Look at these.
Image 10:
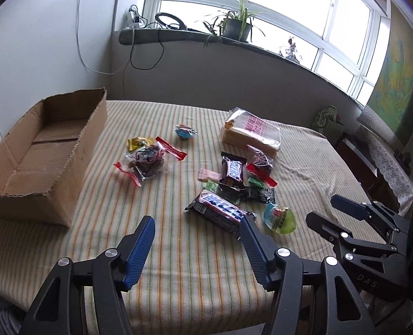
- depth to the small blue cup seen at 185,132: 11.1 inches.
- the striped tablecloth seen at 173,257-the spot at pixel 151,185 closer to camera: The striped tablecloth seen at 173,257.
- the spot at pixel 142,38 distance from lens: 21.1 inches.
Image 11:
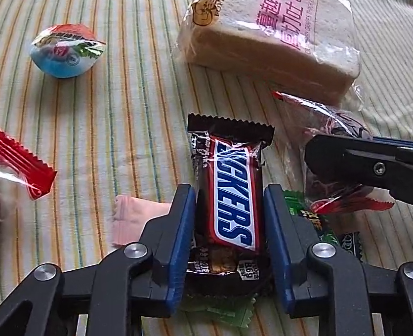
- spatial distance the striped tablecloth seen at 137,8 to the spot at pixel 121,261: 6.6 inches.
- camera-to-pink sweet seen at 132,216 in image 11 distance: 4.9 inches.
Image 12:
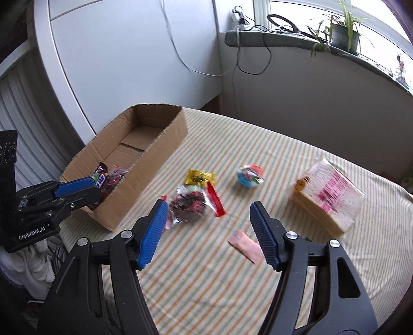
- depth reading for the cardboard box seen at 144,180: 9.6 inches.
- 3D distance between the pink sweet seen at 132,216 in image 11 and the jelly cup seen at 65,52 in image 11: 3.4 inches.
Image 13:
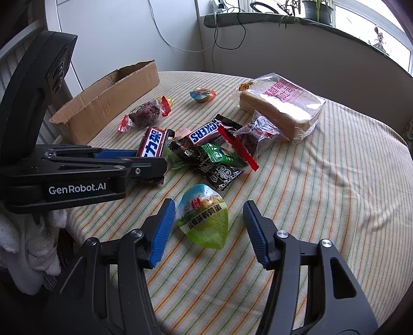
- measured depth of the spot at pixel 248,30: 19.0 inches.
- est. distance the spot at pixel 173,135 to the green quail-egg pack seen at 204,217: 4.7 inches.
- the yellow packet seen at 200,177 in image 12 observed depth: 9.7 inches.
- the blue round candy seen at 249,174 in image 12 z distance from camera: 8.9 inches.
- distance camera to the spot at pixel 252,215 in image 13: 3.7 inches.
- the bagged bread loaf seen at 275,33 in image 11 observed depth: 6.0 inches.
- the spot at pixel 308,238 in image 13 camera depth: 3.9 inches.
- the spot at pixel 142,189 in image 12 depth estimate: 9.7 inches.
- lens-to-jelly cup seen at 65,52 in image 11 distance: 5.2 inches.
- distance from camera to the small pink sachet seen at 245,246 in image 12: 6.8 inches.
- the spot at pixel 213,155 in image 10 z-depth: 11.0 inches.
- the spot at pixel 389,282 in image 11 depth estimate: 2.7 inches.
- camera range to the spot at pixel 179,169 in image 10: 9.5 inches.
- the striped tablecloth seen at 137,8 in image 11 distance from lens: 7.1 inches.
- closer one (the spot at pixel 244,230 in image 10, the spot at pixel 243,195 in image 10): The spot at pixel 244,230 in image 10.
